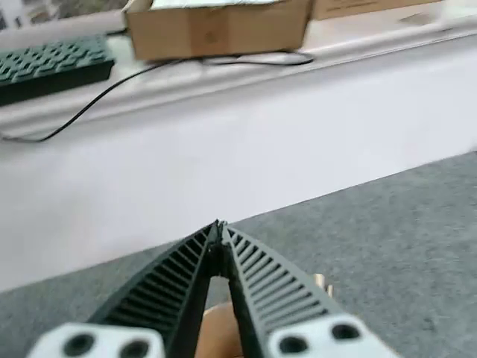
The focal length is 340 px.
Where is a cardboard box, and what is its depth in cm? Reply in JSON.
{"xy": [217, 30], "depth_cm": 33.4}
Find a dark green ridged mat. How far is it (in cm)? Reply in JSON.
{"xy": [52, 63], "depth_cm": 34.3}
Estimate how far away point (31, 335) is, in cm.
43.6
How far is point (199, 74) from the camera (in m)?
0.350
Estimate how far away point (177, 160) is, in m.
0.440
